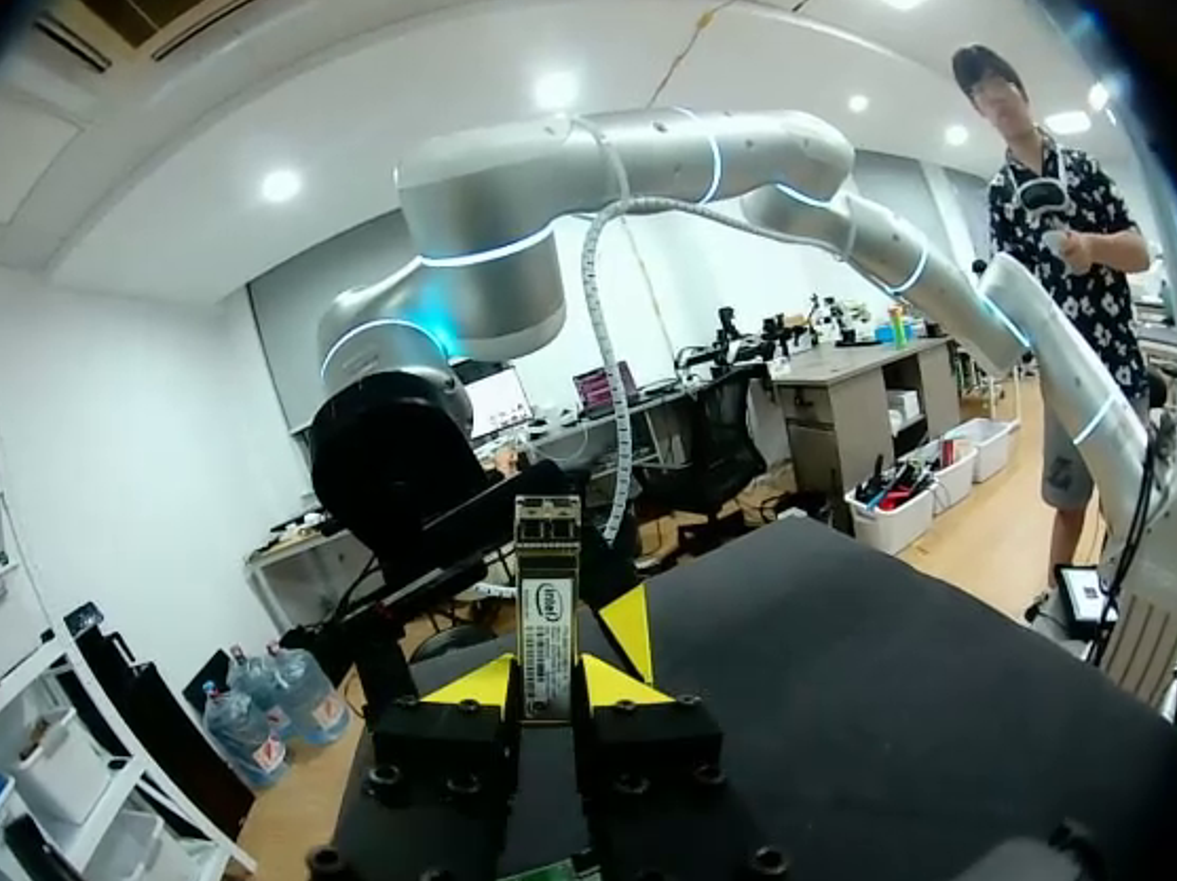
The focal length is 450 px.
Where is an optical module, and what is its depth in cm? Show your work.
Location: (546, 577)
Opposite edges: (520, 610), (575, 610)
Size in the image = 575 - 520 = 55 px
Actual size ≈ 1.4 cm
Distance = focal length × actual size / size in the image = 450 × 1.4 / 55 = 11.5 cm
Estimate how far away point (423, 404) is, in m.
0.165
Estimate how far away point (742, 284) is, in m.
2.705
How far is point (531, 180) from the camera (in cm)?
22.8
